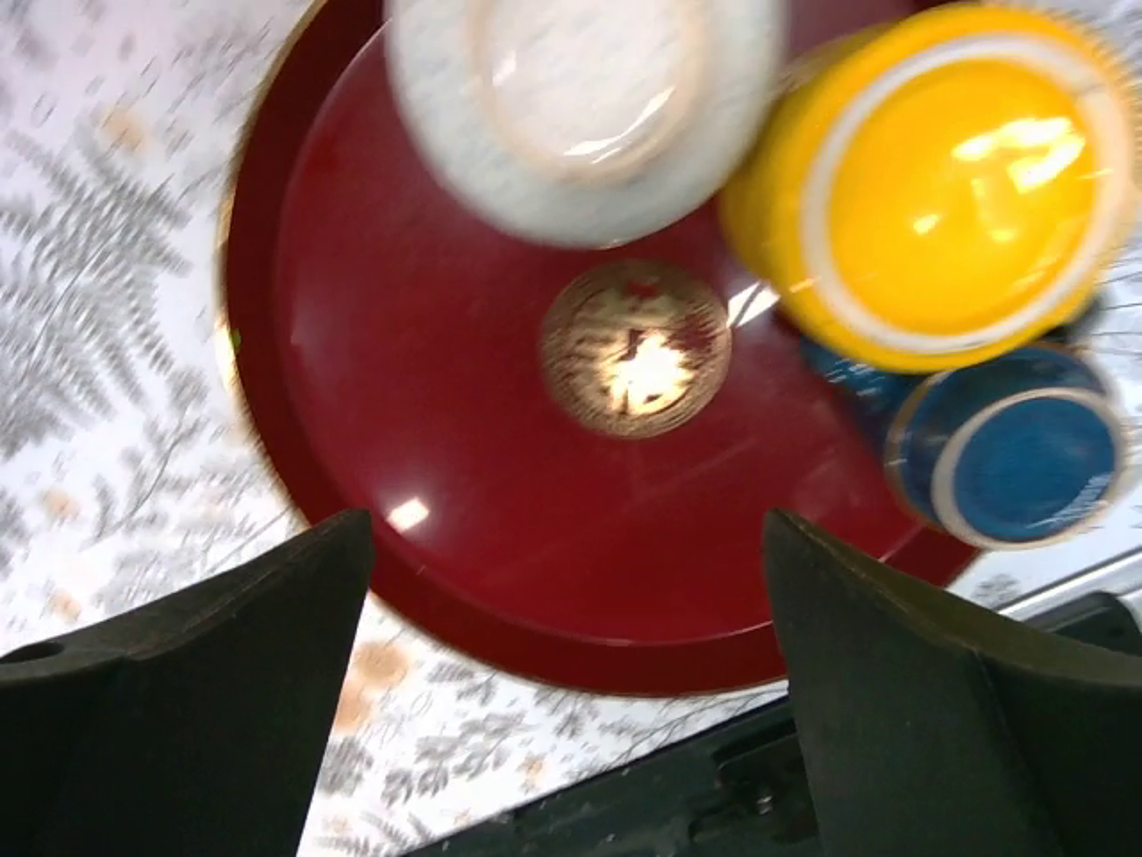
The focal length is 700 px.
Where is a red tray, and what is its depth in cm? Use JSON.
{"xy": [573, 554], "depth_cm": 30.8}
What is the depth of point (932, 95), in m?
0.150
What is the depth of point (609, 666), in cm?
31.5
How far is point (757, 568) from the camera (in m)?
0.302
